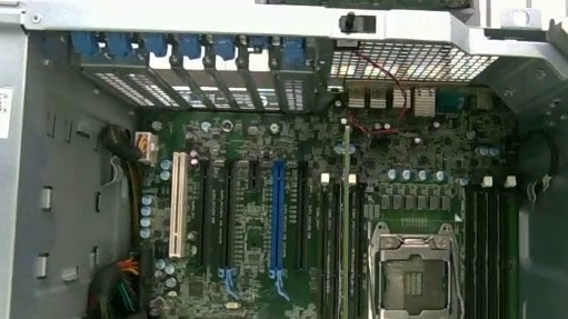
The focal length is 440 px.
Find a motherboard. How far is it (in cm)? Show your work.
Pixel: (359, 190)
Endpoints: (156, 257), (515, 243)
Apparent size = √((515 - 156)² + (257 - 243)²) = 359 px
True size ≈ 30.5 cm
Distance = focal length · true size / apparent size = 440 · 30.5 / 359 = 37.4 cm
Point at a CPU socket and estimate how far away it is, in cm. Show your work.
Pixel: (414, 288)
Endpoints: (369, 283), (458, 283)
Apparent size = 458 - 369 = 89 px
True size ≈ 7.6 cm
Distance = focal length · true size / apparent size = 440 · 7.6 / 89 = 37.6 cm
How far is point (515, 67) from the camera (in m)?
0.289
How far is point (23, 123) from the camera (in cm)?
22.6
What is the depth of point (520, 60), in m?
0.279
